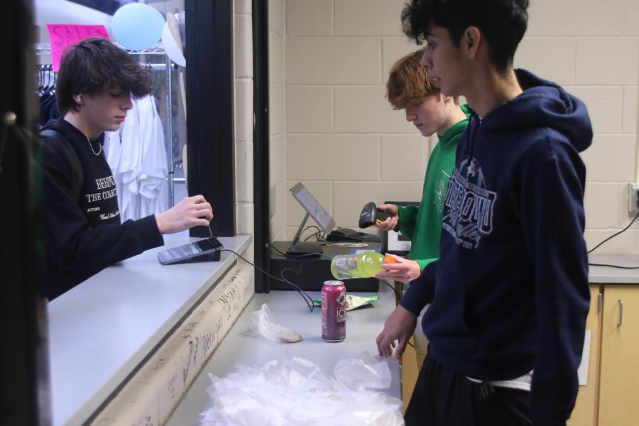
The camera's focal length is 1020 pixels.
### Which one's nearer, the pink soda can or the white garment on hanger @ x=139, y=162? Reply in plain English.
That would be the pink soda can.

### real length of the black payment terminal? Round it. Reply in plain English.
Around 0.2 m long.

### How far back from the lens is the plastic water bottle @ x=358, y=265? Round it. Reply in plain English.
Maybe 2.9 m.

